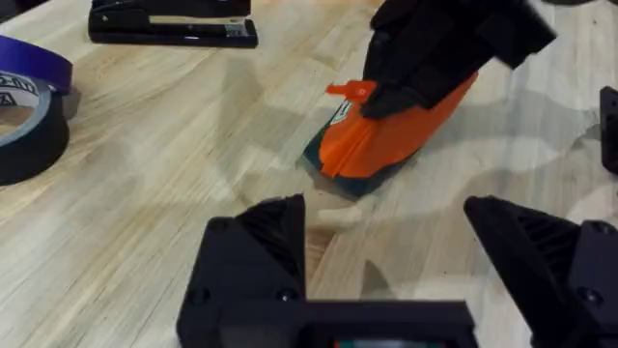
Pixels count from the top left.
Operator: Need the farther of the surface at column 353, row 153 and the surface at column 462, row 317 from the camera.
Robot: surface at column 353, row 153
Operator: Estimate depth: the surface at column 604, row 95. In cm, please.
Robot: 58.6
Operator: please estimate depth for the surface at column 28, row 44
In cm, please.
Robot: 26.7
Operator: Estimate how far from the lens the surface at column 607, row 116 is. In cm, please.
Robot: 54.9
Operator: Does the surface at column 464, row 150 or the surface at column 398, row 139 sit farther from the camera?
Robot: surface at column 464, row 150
